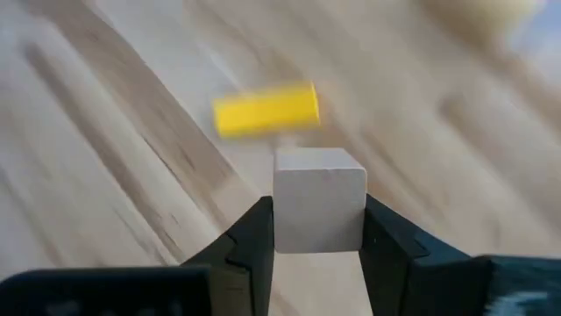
### Would the yellow bar block at (273,110) go between two walls 13 millimetres apart?
no

### How far is the plain tan wooden cube at (320,175) from the yellow bar block at (273,110)? Roughly is fine.
approximately 125 millimetres

### how long the yellow bar block at (273,110) is? Roughly is fine.
approximately 76 millimetres

### ok so the plain tan wooden cube at (320,175) and the yellow bar block at (273,110), which one is further away from the camera in this shot
the yellow bar block

